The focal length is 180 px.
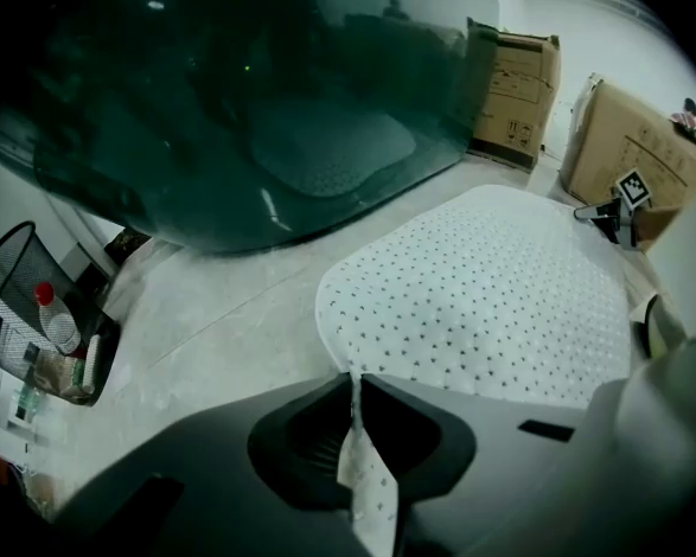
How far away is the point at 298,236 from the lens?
9.88 inches

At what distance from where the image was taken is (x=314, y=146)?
6.31 inches

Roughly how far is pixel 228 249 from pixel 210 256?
0.277 feet

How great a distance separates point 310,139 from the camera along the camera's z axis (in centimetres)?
15.2

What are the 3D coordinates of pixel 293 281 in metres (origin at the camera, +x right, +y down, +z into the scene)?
(-0.068, 0.004, 0.218)

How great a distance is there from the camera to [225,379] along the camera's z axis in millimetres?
145

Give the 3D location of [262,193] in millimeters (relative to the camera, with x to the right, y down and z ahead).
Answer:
(-94, -93, 177)

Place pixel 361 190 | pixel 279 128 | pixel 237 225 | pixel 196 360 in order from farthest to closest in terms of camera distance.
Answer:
1. pixel 361 190
2. pixel 237 225
3. pixel 196 360
4. pixel 279 128

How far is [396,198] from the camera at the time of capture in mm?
328

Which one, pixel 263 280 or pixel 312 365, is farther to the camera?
pixel 263 280

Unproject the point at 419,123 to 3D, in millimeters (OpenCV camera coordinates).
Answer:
(113, -254, 227)

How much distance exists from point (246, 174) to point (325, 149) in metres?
0.087

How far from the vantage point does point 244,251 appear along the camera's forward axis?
27.2 cm

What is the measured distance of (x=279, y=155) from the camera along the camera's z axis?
0.497ft

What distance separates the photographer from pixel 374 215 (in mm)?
295

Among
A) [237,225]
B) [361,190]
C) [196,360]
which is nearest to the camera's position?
[196,360]

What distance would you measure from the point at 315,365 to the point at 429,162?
427 millimetres

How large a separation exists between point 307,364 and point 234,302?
0.434 ft

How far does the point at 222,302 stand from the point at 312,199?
178 millimetres

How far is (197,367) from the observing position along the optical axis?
6.05 inches

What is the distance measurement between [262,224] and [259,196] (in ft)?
0.137

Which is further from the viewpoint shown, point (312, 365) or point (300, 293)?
point (300, 293)
